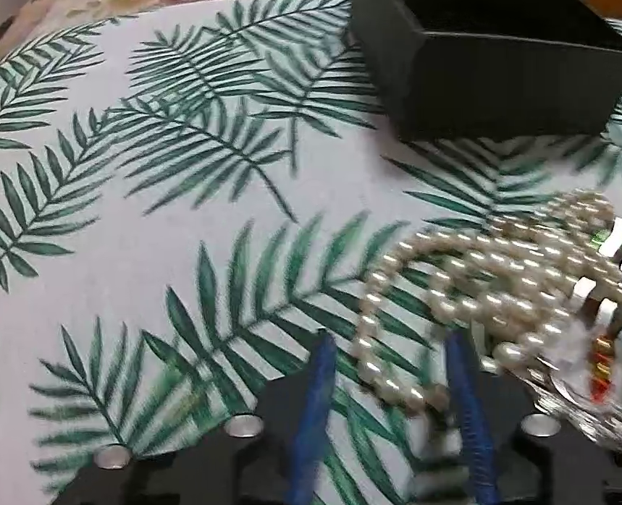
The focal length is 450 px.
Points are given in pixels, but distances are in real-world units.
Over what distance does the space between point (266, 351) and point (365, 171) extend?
0.287 feet

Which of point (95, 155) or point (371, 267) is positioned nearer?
point (371, 267)

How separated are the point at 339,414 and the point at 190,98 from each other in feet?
0.559

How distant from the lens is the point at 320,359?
0.354 ft

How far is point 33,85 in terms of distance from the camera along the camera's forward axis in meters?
0.233

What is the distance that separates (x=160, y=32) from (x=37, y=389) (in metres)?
0.229

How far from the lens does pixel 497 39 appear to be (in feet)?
0.490

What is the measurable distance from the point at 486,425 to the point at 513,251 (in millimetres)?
84

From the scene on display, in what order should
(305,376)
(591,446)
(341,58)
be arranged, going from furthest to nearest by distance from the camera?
(341,58) → (305,376) → (591,446)

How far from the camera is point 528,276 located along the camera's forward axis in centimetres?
13.2

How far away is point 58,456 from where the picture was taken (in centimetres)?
11.5

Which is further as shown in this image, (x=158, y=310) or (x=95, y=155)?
(x=95, y=155)

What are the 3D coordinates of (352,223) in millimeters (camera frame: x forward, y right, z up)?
(168, 16, 11)

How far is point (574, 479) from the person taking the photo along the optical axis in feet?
0.187

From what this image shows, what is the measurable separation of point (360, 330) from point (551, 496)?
91 mm

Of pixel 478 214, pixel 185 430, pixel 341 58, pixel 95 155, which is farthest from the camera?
pixel 341 58

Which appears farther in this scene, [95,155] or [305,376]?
[95,155]

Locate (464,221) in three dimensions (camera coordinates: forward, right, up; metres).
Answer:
(0.168, 0.060, 0.012)

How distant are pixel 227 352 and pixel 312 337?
0.091 ft

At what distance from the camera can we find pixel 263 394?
0.315 feet

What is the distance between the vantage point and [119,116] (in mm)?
208

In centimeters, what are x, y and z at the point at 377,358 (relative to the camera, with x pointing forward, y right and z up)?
(13.6, 2.0, -3.3)

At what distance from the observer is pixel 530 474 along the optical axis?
0.064m
